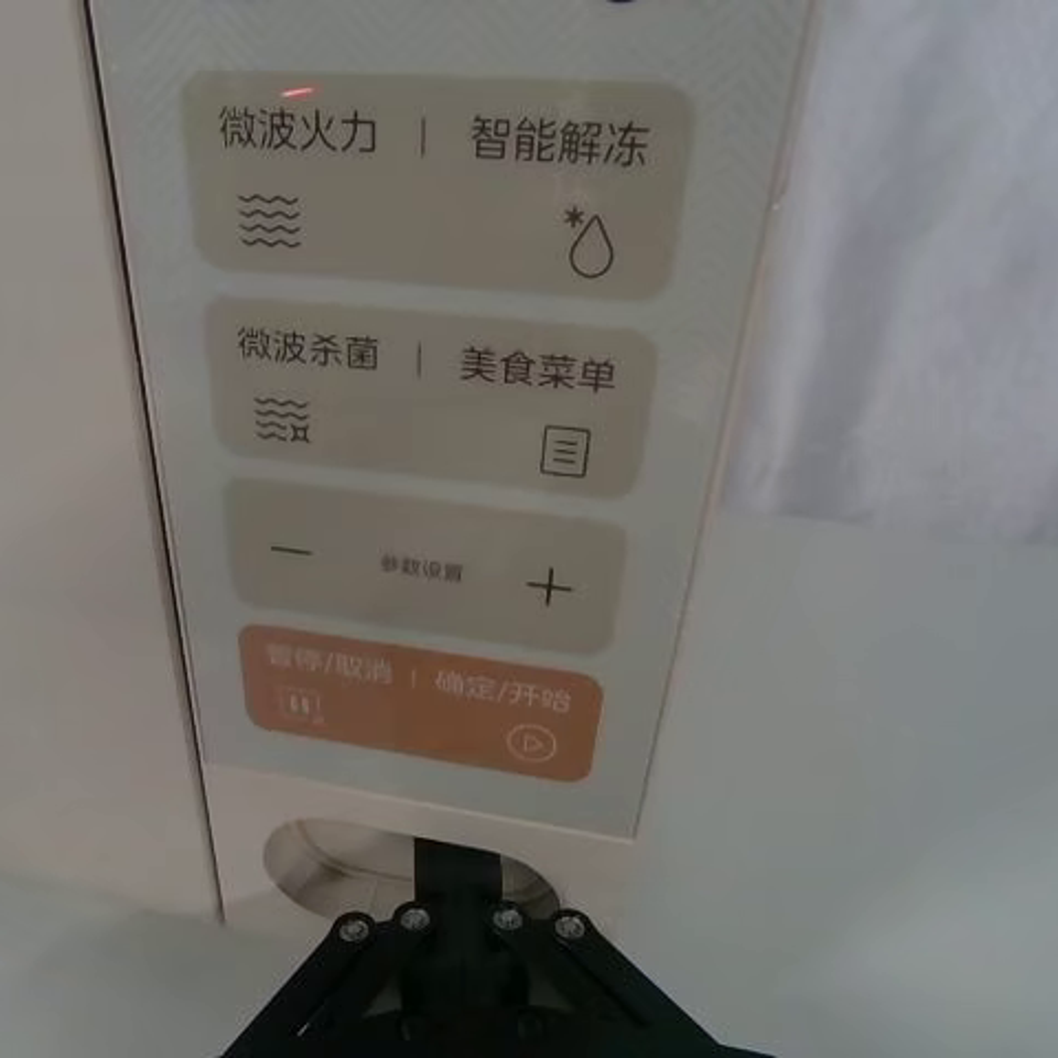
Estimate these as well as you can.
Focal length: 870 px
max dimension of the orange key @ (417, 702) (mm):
59
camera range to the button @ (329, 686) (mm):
142
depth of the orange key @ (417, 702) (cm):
13.9
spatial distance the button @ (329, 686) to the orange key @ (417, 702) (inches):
0.6
